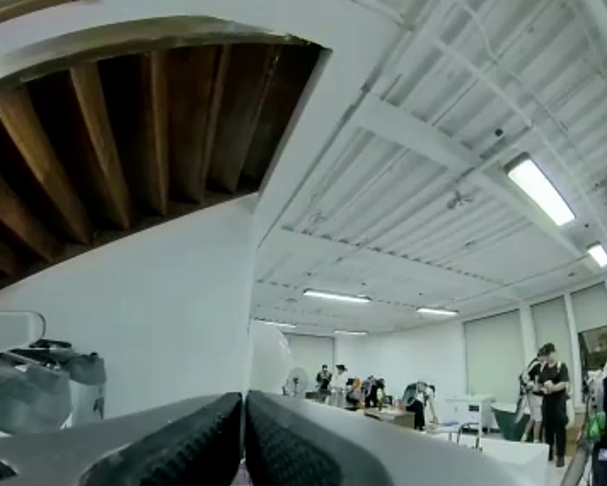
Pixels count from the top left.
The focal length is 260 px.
depth reading for point 328,280:
13.8 feet
camera range to point 393,355:
16.9 feet
point 393,355 → point 65,292 length:
18.4 feet
more distant of point 297,140 / point 239,329:
Point 239,329
direct distance point 328,280–point 239,329:
8.5 feet
range to point 246,132:
4.7 feet
